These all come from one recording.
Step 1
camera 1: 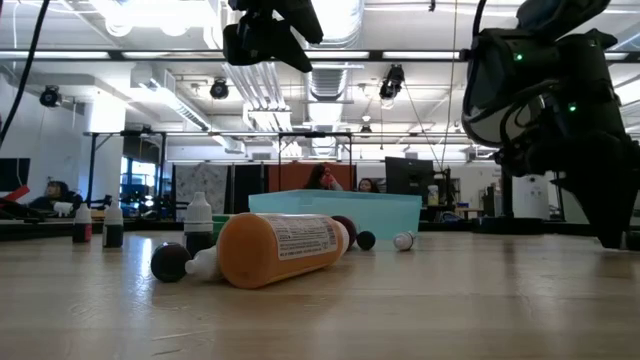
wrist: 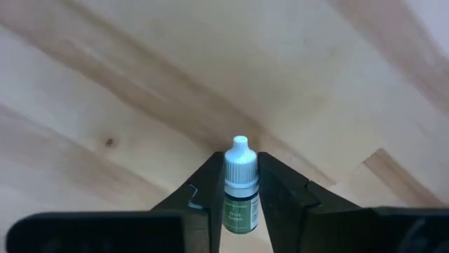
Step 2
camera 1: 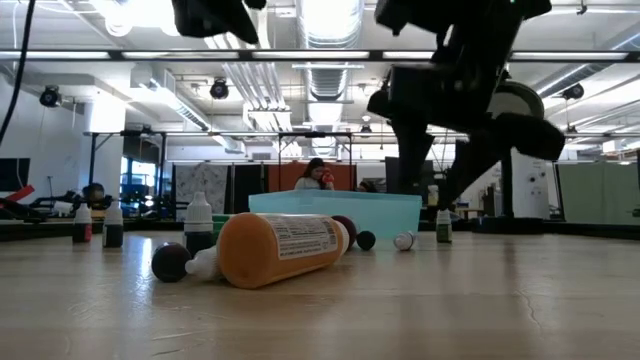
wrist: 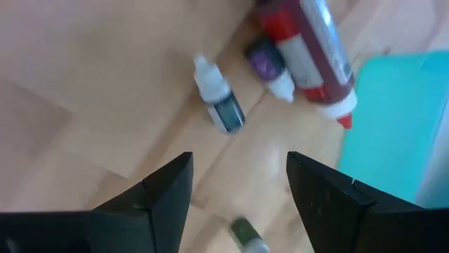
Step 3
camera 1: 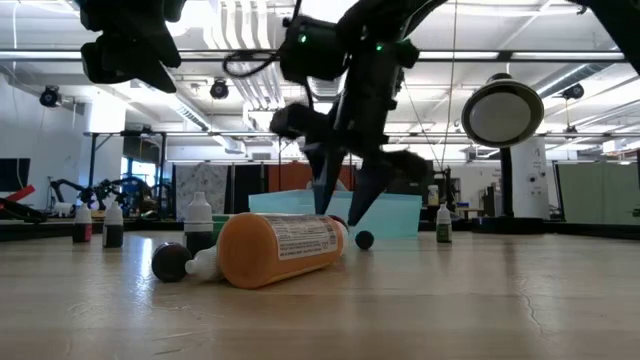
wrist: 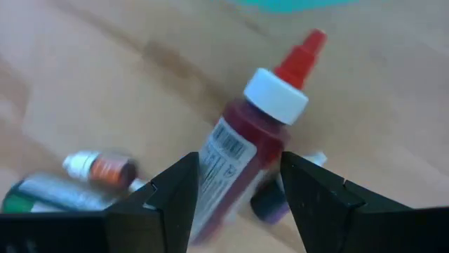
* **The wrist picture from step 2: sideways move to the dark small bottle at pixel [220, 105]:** Left by 1.2 centimetres
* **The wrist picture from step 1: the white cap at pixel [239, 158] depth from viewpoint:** 9.8 centimetres
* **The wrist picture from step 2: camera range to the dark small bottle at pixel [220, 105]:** 13.2 centimetres
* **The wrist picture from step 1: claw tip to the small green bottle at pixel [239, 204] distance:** 1.8 centimetres
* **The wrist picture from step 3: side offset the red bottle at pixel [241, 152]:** Left by 0.4 centimetres
